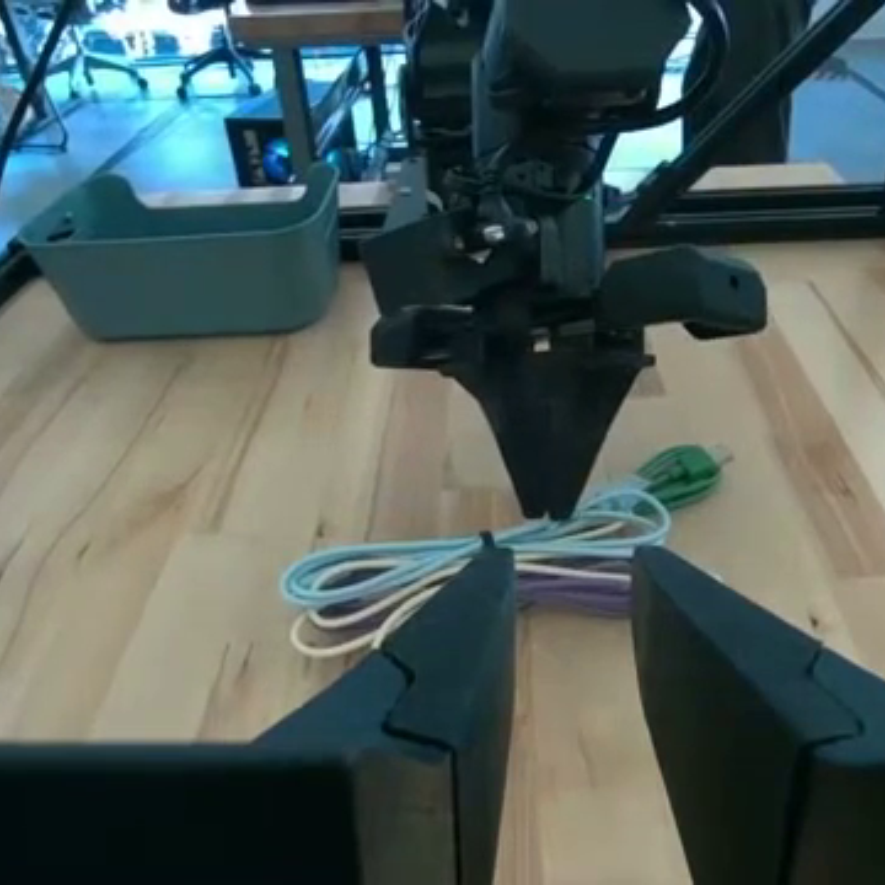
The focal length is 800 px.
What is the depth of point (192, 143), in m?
3.620
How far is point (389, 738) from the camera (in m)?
0.058
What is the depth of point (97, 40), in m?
4.595
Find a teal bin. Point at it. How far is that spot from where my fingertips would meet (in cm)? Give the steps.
Where the fingertips would meet: at (578, 589), depth ≈ 11.0 cm
Teal bin: at (173, 271), depth ≈ 54.2 cm
Ahead = object depth − fingertip depth = 54.2 − 11.0 = 43.2 cm
Right of the fingertips ≈ -23.6 cm
Down from the fingertips ≈ -14.1 cm
Distance = √(ahead² + right² + down²) = √(43.2² + (-23.6)² + (-14.1)²) = 51.2 cm
